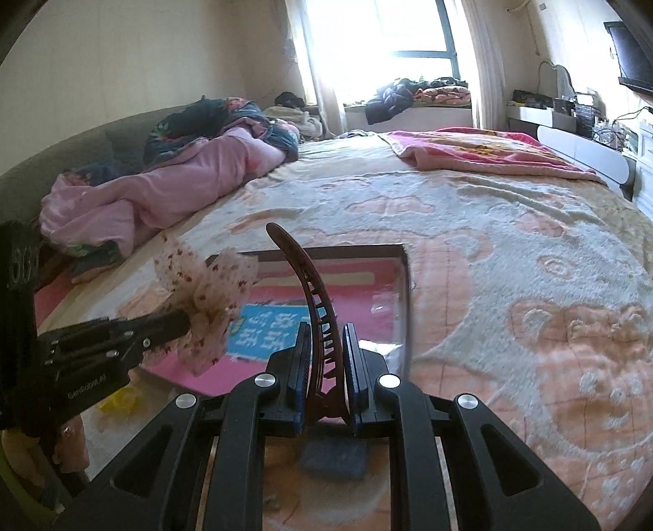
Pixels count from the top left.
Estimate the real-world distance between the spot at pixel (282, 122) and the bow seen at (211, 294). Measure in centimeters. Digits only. 147.3
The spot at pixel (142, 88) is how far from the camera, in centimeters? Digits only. 116.7
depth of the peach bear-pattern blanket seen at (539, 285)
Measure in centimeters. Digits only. 23.7
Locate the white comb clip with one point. not in the image
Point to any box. (406, 277)
